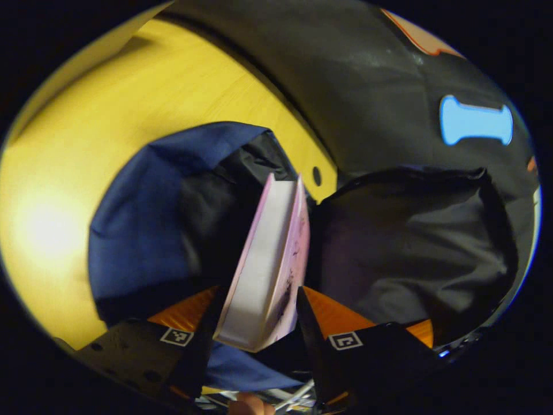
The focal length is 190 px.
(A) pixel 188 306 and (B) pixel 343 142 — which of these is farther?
(B) pixel 343 142

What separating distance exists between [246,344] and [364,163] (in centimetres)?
49.1

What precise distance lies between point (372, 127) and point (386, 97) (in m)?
0.09

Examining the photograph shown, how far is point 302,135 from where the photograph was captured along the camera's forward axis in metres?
0.37

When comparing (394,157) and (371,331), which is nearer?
(371,331)

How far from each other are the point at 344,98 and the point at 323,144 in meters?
0.18

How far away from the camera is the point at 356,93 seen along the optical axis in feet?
0.82

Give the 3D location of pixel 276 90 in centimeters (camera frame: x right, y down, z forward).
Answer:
(0.5, -26.8, 29.6)

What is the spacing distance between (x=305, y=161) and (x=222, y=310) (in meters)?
0.35

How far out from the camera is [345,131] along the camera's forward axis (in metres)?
0.36

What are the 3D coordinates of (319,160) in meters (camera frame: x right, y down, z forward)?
(0.107, -0.131, 0.427)

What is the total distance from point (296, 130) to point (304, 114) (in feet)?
0.17

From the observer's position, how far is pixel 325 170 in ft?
1.49

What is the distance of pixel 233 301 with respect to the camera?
0.311ft

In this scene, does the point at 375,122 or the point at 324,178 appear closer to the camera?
the point at 375,122

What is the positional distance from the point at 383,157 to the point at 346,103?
0.629ft

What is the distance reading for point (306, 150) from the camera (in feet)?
1.25

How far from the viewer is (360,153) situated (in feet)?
1.33

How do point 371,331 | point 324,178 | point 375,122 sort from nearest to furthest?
point 371,331 → point 375,122 → point 324,178

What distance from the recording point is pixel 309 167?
384mm

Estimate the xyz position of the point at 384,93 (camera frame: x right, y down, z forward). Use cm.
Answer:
(19.9, -23.2, 22.1)

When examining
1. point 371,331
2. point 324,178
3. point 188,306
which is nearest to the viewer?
point 371,331

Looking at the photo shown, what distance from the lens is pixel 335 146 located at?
1.358 ft
